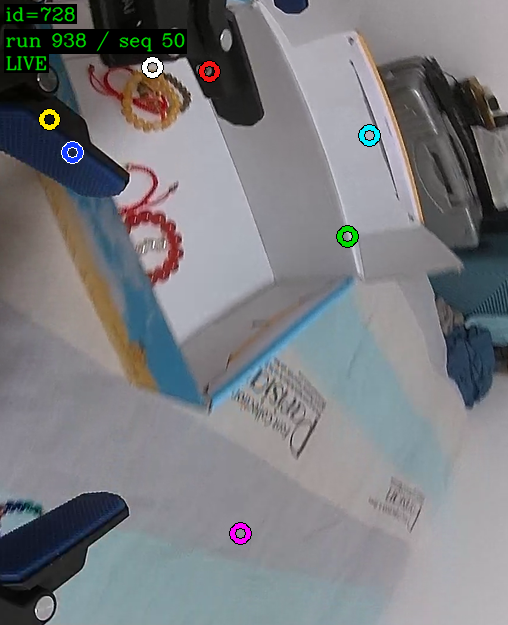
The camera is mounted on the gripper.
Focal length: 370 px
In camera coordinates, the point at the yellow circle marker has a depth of 2.6 in.
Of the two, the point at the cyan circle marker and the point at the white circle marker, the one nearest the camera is the point at the white circle marker.
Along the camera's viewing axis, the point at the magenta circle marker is 17.5 in out.
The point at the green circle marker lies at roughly 14.9 in from the camera.
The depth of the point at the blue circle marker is 3.0 in.
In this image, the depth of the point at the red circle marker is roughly 3.8 in.
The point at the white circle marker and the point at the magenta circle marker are 23.6 in apart.
